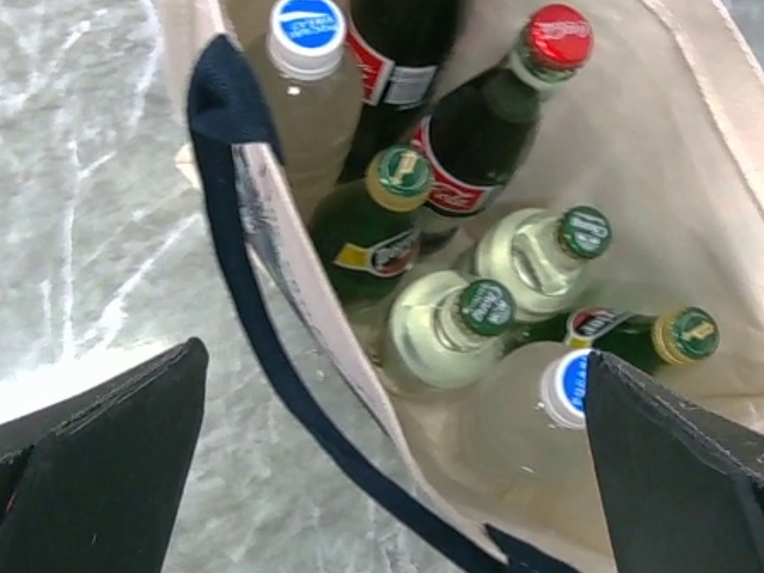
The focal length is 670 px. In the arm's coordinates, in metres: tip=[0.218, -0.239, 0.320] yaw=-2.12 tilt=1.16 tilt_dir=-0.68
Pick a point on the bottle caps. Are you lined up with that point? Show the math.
Bottle caps: pixel (560, 34)
Going straight down, the gripper lands at: (297, 415)
Offset right in the picture: about 0.077 m
Offset up in the picture: about 0.139 m
Picture right, in the arm's axes = (cos(yaw), sin(yaw)) = (cos(-2.12), sin(-2.12)) = (-0.522, -0.853)
Picture up, in the arm's axes = (-sin(yaw), cos(yaw)) = (0.853, -0.522)
Move = offset right * picture right + offset up * picture up = 0.077 * (-0.522, -0.853) + 0.139 * (0.853, -0.522) = (0.078, -0.138) m
New position = tip + move = (0.218, -0.239) + (0.078, -0.138) = (0.296, -0.377) m
Length of the move = sqrt(0.078^2 + (-0.138)^2) = 0.159 m
Lined up (within 0.02 m)? 0.159 >= 0.02, so no
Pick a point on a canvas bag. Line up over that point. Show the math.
Canvas bag: pixel (730, 214)
Going straight down, the gripper lands at: (297, 415)
Offset right in the picture: about 0.180 m
Offset up in the picture: about 0.090 m
Picture right, in the arm's axes = (cos(yaw), sin(yaw)) = (cos(-2.12), sin(-2.12)) = (-0.522, -0.853)
Picture up, in the arm's axes = (-sin(yaw), cos(yaw)) = (0.853, -0.522)
Move = offset right * picture right + offset up * picture up = 0.180 * (-0.522, -0.853) + 0.090 * (0.853, -0.522) = (-0.017, -0.201) m
New position = tip + move = (0.218, -0.239) + (-0.017, -0.201) = (0.201, -0.440) m
Length of the move = sqrt((-0.017)^2 + (-0.201)^2) = 0.202 m
Lined up before moving (within 0.02 m)? 0.202 >= 0.02, so no
